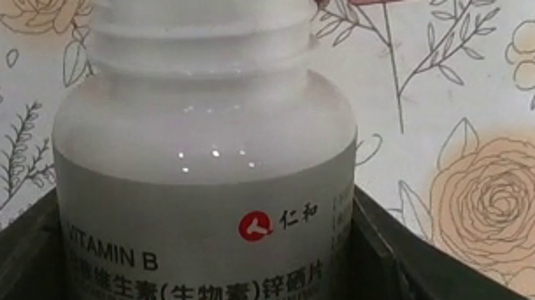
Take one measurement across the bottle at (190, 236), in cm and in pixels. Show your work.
True span ≈ 4.4 cm
Endpoints: (64, 236), (346, 236)
Apparent span = 346 - 64 = 282 px
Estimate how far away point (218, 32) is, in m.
0.094
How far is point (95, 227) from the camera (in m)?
0.101
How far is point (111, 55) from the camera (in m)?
0.100
